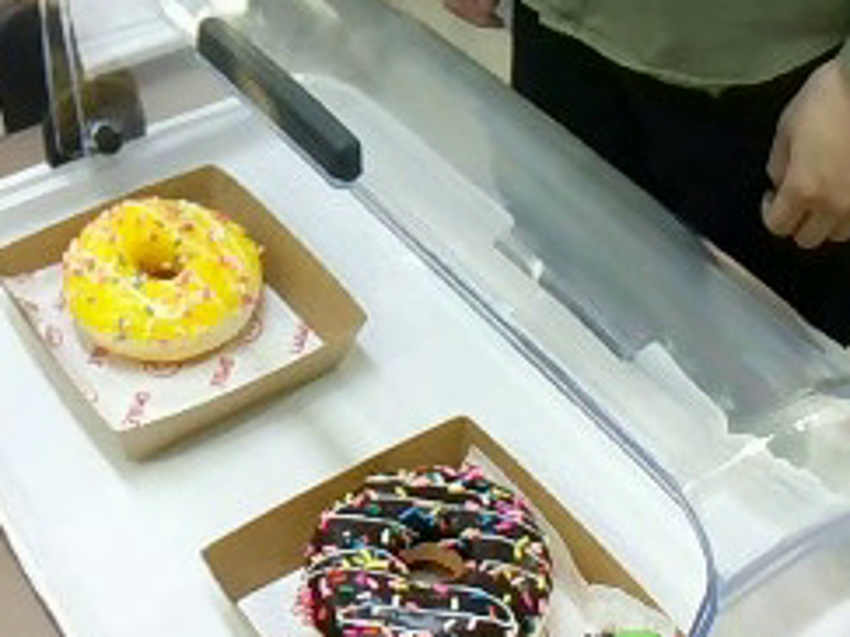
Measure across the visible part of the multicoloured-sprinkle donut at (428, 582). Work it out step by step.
Actual size ≈ 9.1 cm
Opposite edges: (306, 575), (550, 575)
Apparent size = 550 - 306 = 244 px
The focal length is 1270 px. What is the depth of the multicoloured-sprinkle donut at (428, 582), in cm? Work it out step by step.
Depth = focal length * actual size / apparent size = 1270 * 9.1 / 244 = 47.4 cm
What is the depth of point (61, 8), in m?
0.629
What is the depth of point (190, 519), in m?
0.516
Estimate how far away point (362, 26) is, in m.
0.525
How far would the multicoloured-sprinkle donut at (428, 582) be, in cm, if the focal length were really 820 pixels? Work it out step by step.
Depth = focal length * actual size / apparent size = 820 * 9.1 / 244 = 30.6 cm
